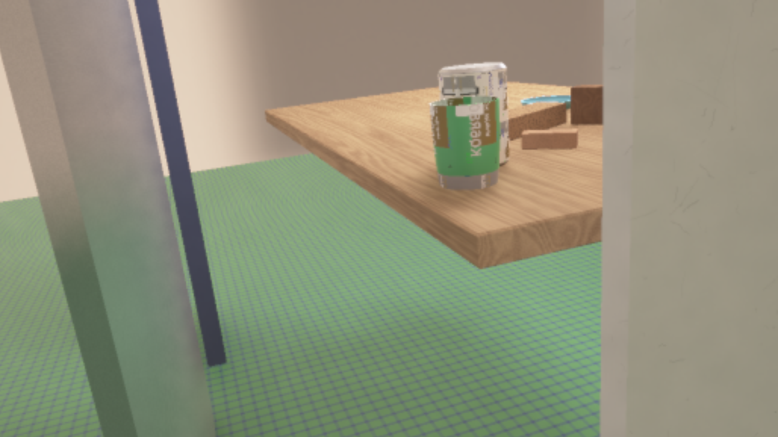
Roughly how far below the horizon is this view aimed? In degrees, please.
17
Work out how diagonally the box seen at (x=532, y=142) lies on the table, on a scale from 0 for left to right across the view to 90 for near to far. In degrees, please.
20
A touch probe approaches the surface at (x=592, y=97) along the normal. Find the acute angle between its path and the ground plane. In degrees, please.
0
